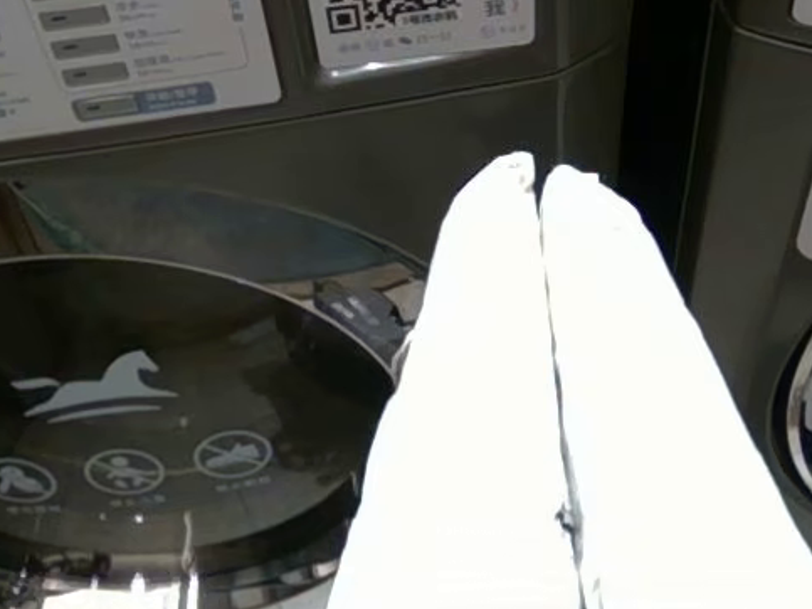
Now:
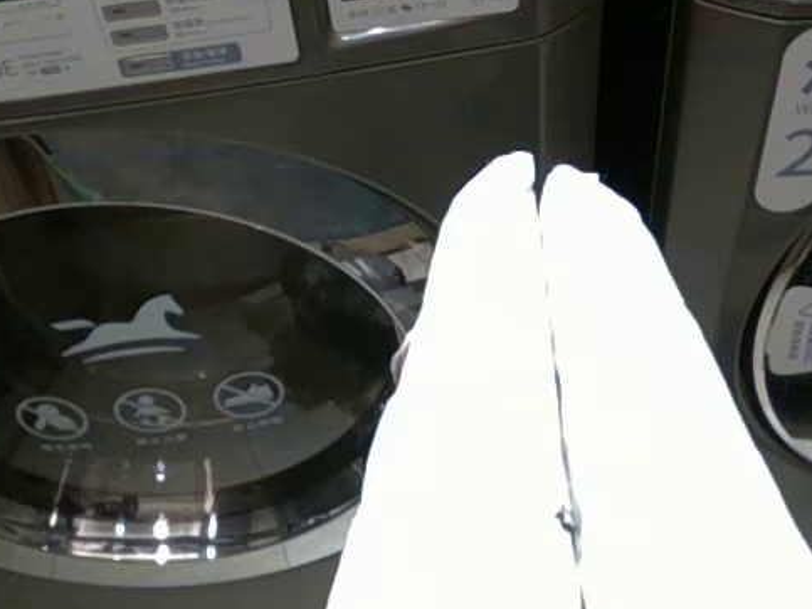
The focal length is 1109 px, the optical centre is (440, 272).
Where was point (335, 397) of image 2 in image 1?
[329, 447]
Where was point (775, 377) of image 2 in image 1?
[811, 432]
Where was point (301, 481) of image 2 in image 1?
[290, 541]
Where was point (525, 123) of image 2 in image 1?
hidden
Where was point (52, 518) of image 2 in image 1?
[21, 577]
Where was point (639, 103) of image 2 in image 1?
[667, 145]
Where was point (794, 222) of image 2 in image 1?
out of view
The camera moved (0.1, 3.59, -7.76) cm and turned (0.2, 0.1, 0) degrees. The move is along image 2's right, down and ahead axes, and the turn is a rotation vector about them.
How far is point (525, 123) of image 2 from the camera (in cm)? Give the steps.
Match in image 1: hidden, so can't triangulate
Estimated depth ≈ 65.8 cm
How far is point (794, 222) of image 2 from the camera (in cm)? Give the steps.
Match in image 1: out of view, so can't triangulate
Estimated depth ≈ 73.6 cm
